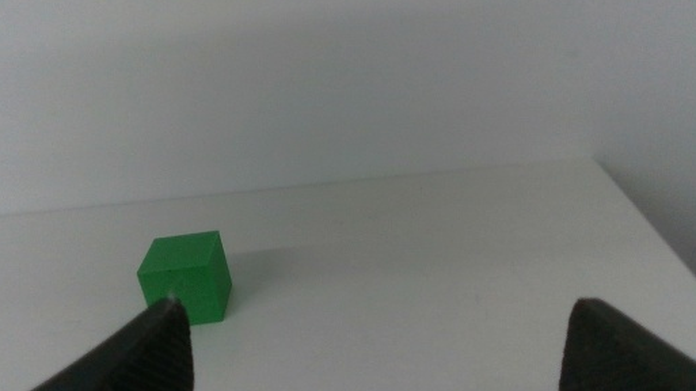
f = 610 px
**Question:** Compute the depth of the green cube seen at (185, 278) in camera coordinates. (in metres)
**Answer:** 0.434 metres.

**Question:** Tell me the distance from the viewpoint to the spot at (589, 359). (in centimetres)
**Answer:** 10.7 centimetres.

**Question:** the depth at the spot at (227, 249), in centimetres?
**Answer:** 54.6 centimetres.

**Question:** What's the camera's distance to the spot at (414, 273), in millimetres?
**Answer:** 475 millimetres.

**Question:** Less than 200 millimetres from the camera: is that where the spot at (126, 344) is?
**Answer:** Yes.

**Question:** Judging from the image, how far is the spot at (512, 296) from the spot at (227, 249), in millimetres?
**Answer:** 250 millimetres.

